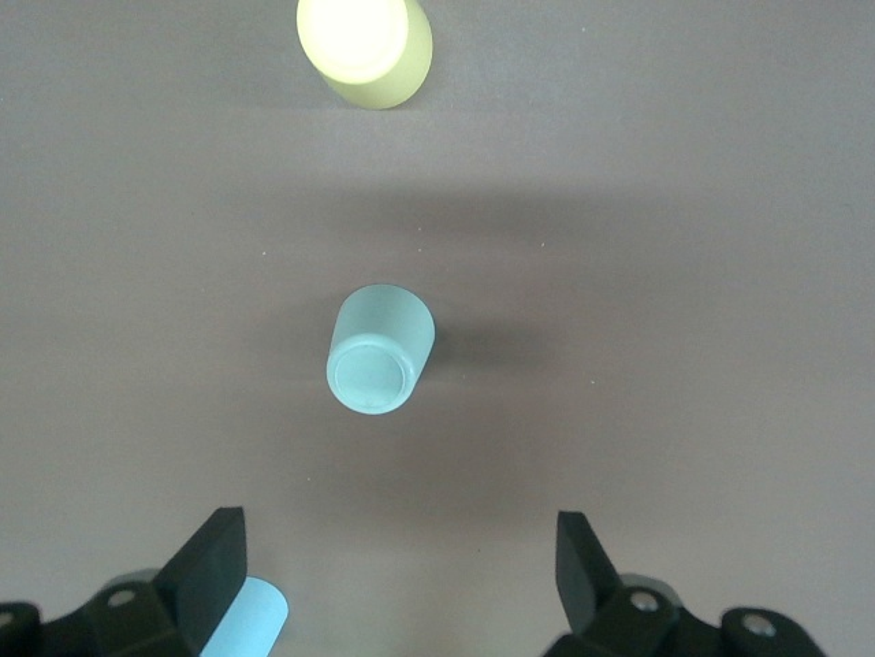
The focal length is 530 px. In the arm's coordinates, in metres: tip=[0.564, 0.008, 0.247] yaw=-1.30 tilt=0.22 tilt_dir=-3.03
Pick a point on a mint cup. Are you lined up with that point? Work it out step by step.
Mint cup: at (379, 348)
Going straight down, the gripper lands at: (435, 301)
Gap right in the picture ≈ -0.031 m
Gap up in the picture ≈ -0.007 m
Picture right, in the arm's axes = (cos(yaw), sin(yaw)) = (cos(-1.30), sin(-1.30)) = (0.267, -0.964)
Picture up, in the arm's axes = (-sin(yaw), cos(yaw)) = (0.964, 0.267)
Move = gap right × picture right + gap up × picture up = -0.031 × (0.267, -0.964) + (-0.007) × (0.964, 0.267) = (-0.015, 0.028) m
Goal = tip + move = (0.564, 0.008) + (-0.015, 0.028) = (0.549, 0.036) m
Distance to move = √((-0.015)² + 0.028²) = 0.032 m
Lined up (within 0.02 m)? 0.032 ≥ 0.02, so no
